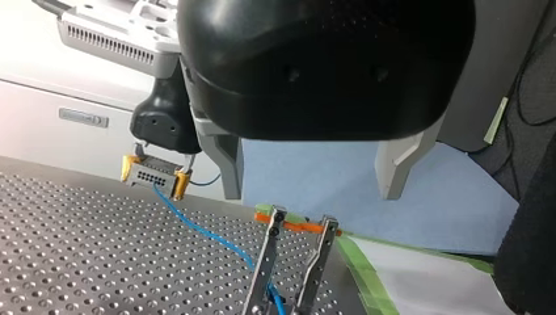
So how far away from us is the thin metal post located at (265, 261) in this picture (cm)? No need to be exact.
Looks like 18 centimetres.
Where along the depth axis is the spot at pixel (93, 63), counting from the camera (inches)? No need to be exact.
It's 38 inches away.
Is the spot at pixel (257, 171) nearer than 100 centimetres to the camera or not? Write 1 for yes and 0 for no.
1
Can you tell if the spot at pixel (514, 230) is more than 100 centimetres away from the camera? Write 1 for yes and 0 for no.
0
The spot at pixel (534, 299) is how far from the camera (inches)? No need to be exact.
That's 24 inches.
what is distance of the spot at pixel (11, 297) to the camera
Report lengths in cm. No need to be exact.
The camera is 32 centimetres from the spot at pixel (11, 297).
